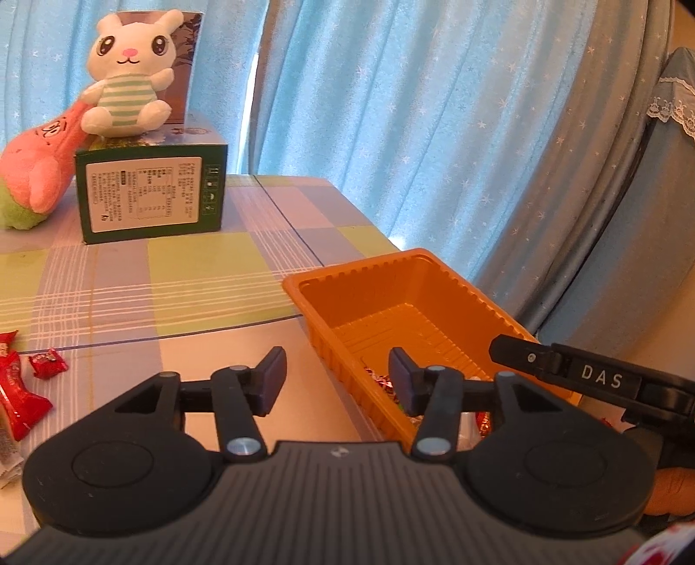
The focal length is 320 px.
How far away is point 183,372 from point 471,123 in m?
0.845

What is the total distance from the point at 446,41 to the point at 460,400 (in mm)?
770

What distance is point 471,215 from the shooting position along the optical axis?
874 millimetres

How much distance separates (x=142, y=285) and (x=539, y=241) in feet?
3.830

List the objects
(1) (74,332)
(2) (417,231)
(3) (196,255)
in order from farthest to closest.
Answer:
(2) (417,231) → (3) (196,255) → (1) (74,332)

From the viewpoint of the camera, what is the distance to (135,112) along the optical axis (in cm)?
29.7

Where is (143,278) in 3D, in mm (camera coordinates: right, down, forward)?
(-219, 4, 318)

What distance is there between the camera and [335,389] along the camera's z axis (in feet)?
0.926

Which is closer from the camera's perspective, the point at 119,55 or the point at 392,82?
the point at 119,55

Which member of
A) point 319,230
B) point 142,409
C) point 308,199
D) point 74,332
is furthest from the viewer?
point 308,199

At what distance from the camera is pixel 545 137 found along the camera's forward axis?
2.430 ft

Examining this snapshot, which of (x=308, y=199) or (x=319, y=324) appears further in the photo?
(x=308, y=199)

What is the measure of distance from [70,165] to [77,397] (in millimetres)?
346

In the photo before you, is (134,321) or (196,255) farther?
(196,255)

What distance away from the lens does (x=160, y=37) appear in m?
0.275

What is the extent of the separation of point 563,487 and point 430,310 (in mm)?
363

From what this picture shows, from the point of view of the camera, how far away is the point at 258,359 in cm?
28.7

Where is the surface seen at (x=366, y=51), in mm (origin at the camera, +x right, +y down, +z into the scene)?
(58, -476, 572)

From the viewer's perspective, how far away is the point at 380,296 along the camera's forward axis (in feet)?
1.230

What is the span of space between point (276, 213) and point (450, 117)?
0.529m

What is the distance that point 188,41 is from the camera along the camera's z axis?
1.124ft

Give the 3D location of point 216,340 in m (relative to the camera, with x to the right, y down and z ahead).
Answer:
(-0.116, 0.062, 0.289)

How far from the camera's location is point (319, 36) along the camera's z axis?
57.5 cm
